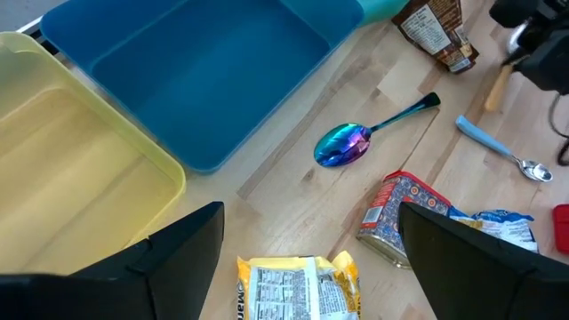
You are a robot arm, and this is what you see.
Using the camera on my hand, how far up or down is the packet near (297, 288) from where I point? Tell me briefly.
Just 13.5 centimetres down.
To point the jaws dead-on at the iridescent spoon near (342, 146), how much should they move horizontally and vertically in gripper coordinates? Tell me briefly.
Shift 5.1 centimetres right and 3.6 centimetres down.
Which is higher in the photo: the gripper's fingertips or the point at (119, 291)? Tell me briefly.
The gripper's fingertips are higher in the photo.
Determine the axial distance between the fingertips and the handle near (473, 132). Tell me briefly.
27.6 centimetres forward.
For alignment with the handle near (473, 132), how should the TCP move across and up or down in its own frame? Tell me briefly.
Go 23.7 centimetres right and 3.6 centimetres down.
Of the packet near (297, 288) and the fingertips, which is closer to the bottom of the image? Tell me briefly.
The packet near (297, 288) is nearer the bottom of the image than the fingertips.
